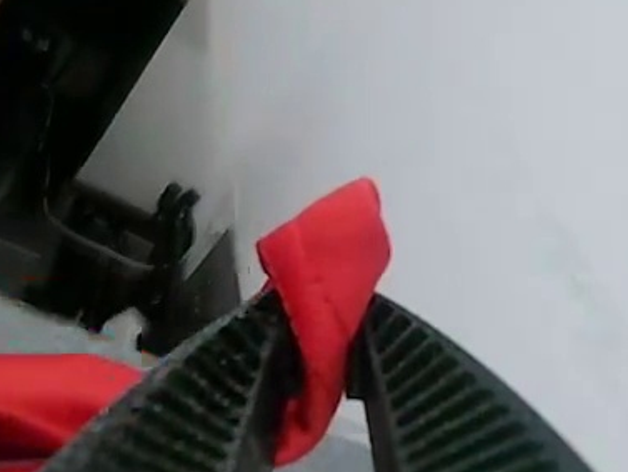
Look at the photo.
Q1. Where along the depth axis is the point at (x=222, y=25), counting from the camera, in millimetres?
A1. 1295 mm.

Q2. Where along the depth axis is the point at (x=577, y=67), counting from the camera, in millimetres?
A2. 667 mm.

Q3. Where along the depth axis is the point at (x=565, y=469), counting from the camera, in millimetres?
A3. 90 mm.

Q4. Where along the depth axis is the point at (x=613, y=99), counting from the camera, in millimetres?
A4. 622 mm.

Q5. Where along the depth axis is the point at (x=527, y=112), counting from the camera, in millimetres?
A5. 710 mm.

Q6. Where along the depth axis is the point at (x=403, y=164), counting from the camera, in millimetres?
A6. 869 mm.

